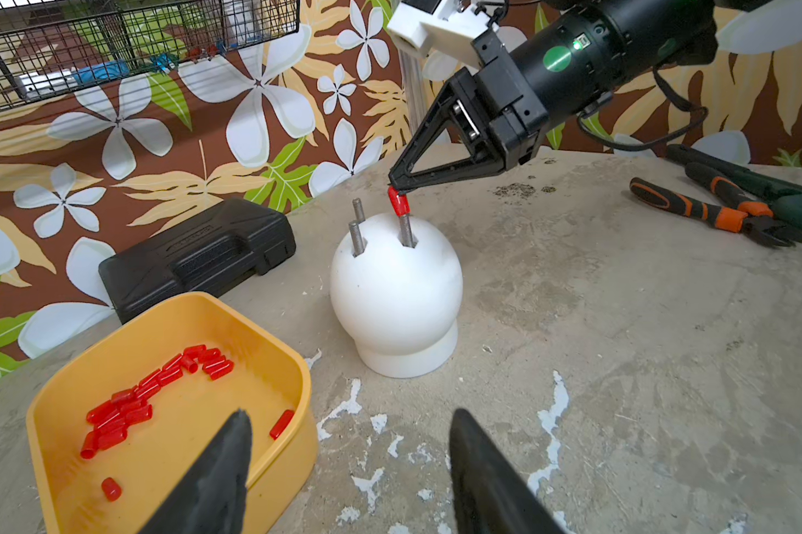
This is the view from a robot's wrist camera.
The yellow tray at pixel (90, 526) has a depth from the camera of 24.9 cm.
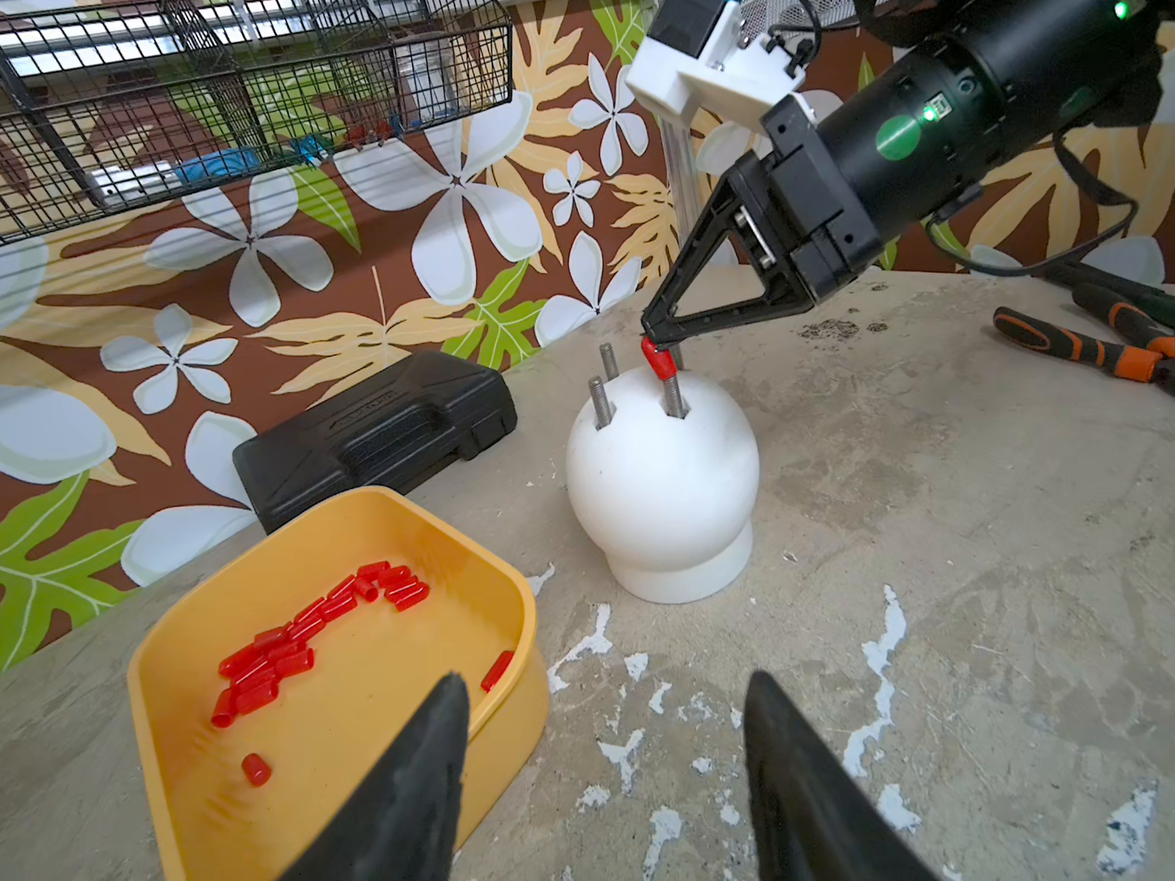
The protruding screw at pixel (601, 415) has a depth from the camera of 28.1 cm.
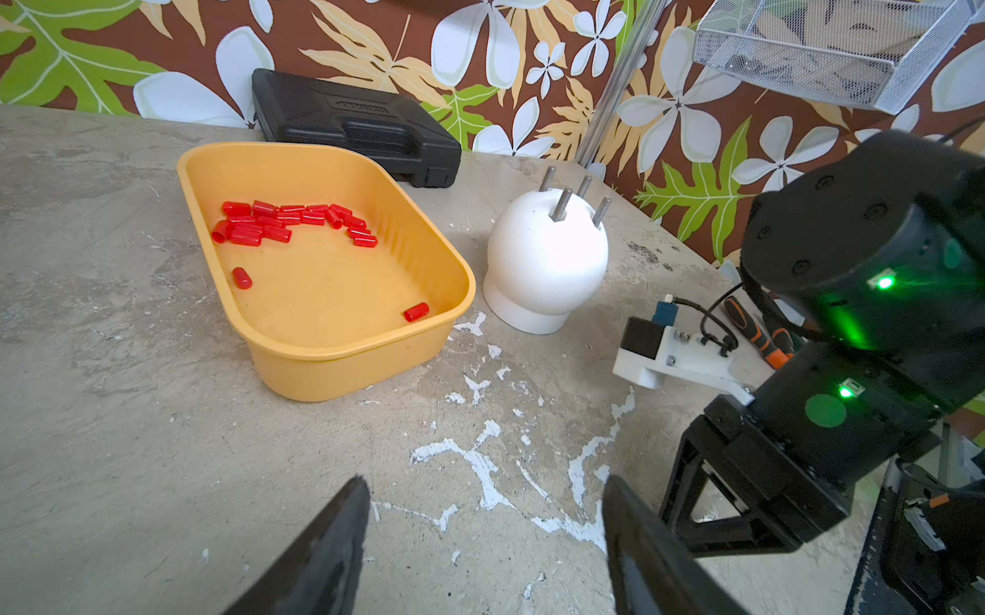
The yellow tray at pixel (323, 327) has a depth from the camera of 27.3 cm.
